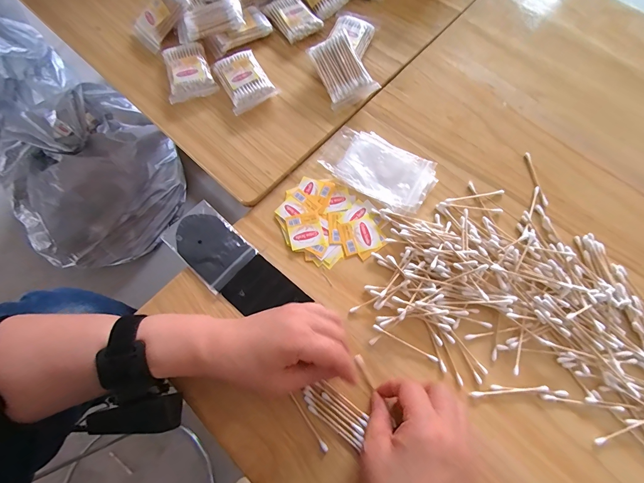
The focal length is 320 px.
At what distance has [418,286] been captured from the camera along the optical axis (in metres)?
0.34

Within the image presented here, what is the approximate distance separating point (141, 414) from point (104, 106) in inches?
34.95

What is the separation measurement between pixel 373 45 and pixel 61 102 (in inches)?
28.88

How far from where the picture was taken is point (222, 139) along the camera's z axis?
42.3 centimetres

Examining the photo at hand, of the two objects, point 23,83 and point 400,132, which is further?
point 23,83

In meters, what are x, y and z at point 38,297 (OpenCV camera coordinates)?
(-0.304, 0.060, 0.347)

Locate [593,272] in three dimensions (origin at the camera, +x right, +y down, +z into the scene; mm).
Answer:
(289, 32, 344)

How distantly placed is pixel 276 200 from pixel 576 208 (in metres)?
0.35

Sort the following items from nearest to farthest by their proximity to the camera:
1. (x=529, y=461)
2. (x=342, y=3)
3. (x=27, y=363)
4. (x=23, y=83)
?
(x=27, y=363)
(x=529, y=461)
(x=342, y=3)
(x=23, y=83)

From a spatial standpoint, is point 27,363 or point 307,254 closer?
point 27,363

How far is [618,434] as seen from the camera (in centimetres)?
30.0

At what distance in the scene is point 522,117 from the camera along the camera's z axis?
416mm

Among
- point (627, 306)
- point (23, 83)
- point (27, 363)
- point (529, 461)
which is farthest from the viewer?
point (23, 83)

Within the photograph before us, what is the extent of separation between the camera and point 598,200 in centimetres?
37.9

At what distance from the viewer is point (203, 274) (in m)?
0.36

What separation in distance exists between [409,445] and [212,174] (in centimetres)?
34.2

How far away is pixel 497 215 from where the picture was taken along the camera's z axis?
1.231ft

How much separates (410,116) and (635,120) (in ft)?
0.91

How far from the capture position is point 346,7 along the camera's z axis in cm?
47.3

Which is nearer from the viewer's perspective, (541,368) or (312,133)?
(541,368)

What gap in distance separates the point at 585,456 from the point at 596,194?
27.9 cm

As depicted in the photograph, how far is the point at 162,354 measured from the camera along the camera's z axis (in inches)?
10.54

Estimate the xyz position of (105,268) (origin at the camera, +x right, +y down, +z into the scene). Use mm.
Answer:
(-589, 74, 883)
